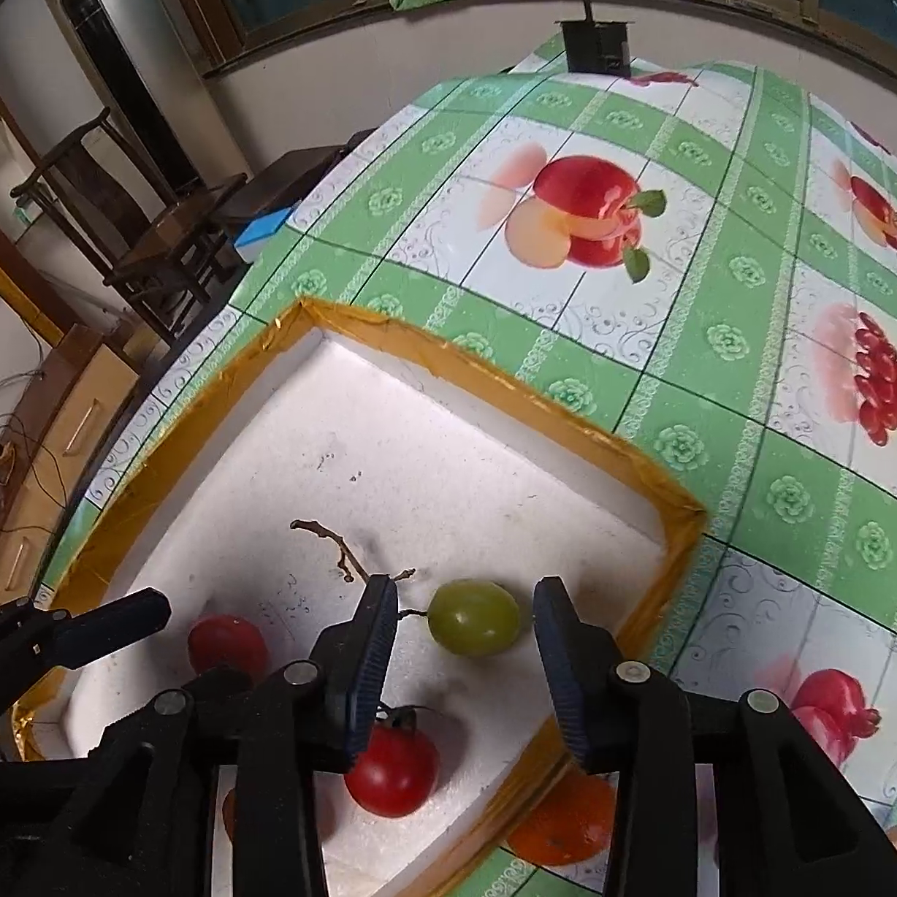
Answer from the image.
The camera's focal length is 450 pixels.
(1) In the real world, how wide is the green grape near [472, 616]?
Solution: 29mm
(2) Give the depth of the orange fruit near [569, 827] relative to the camera.
Solution: 94mm
